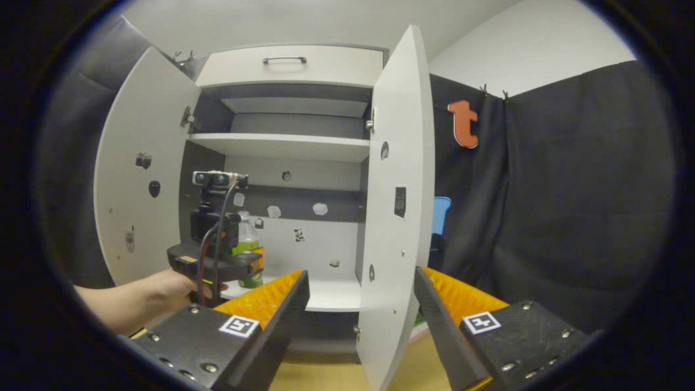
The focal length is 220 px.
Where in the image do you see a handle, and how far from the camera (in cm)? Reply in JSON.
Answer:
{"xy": [284, 60], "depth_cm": 43.8}

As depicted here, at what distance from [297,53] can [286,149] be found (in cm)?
31.4

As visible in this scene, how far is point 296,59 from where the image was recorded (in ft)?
1.428

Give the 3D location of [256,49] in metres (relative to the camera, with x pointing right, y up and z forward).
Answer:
(-0.268, 0.459, 0.426)

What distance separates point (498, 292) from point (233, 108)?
5.269 feet

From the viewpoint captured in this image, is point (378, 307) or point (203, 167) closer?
point (378, 307)

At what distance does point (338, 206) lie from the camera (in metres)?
0.754

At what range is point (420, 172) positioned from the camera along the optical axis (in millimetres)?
207

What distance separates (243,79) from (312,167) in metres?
0.412

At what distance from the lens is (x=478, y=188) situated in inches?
36.49

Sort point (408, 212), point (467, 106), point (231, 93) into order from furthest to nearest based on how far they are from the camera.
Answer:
point (467, 106) → point (231, 93) → point (408, 212)

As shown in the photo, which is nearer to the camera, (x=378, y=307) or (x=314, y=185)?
(x=378, y=307)

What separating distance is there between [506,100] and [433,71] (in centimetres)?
126.7

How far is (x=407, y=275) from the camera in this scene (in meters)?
0.217

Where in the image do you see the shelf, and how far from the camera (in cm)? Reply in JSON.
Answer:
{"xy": [279, 145], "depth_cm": 50.5}

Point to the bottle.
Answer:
(247,248)

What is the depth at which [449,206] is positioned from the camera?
0.908m

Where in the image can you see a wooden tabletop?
(325, 390)

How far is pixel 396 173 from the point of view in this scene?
0.919 ft

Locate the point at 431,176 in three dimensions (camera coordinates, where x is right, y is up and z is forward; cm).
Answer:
(8.5, 2.1, 20.4)

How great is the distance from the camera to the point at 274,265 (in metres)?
0.736
